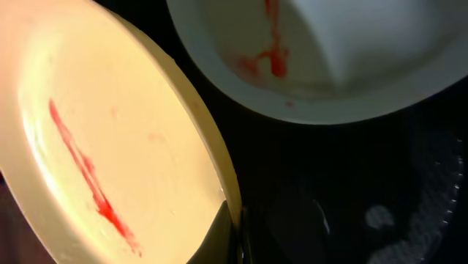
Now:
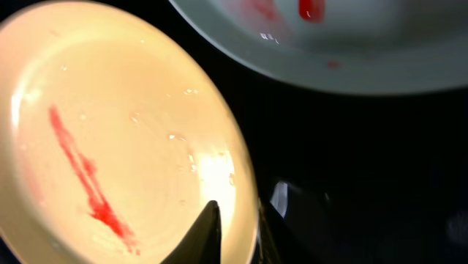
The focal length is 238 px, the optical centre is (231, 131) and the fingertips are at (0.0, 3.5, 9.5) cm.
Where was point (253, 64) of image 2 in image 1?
[240, 101]
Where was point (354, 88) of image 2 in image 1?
[303, 120]
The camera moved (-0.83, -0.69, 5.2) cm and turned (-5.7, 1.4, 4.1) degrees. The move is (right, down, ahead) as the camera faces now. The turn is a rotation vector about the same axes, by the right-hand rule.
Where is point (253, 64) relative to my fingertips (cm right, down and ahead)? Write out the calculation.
Same point in image 1: (240, 101)
Lens distortion: small
Corrected for the turn = (240, 101) rotated by (5.7, -1.4, -4.1) degrees = (231, 76)
Shift in x = 231 - 253 = -22 px
Pixels from centre = 231 - 231 = 0 px
Depth = (focal length * move right - pixels from centre * move ahead) / shift = (238 * (-0.83) - 0 * 5.2) / (-22) = (-197.54 - 0) / (-22) = -197.54 / (-22) = 9.0 cm
Right of the camera = (x - centre x) * depth / focal length = (253 - 231) * 9.0 / 238 = 0.8 cm
Down from the camera = (y - centre y) * depth / focal length = (64 - 131) * 9.0 / 238 = -2.5 cm
From the fingertips = (right, down, depth) - fingertips = (0.8, -2.5, 9.0) - (0.0, 3.5, 9.5) = (0.8, -6.0, -0.5) cm
If I closed now, would that point be between the fingertips? no
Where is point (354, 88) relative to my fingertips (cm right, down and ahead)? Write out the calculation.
Same point in image 1: (303, 120)
Lens distortion: small
Corrected for the turn = (303, 120) rotated by (5.7, -1.4, -4.1) degrees = (296, 91)
Shift in x = 296 - 354 = -58 px
Pixels from centre = 296 - 231 = 65 px
Depth = (focal length * move right - pixels from centre * move ahead) / shift = (238 * (-0.83) - 65 * 5.2) / (-58) = (-197.54 - 338) / (-58) = -535.54 / (-58) = 9.2 cm
Right of the camera = (x - centre x) * depth / focal length = (354 - 231) * 9.2 / 238 = 4.8 cm
Down from the camera = (y - centre y) * depth / focal length = (88 - 131) * 9.2 / 238 = -1.7 cm
From the fingertips = (right, down, depth) - fingertips = (4.8, -1.7, 9.2) - (0.0, 3.5, 9.5) = (4.8, -5.2, -0.3) cm
If I closed now, would that point be between the fingertips? no
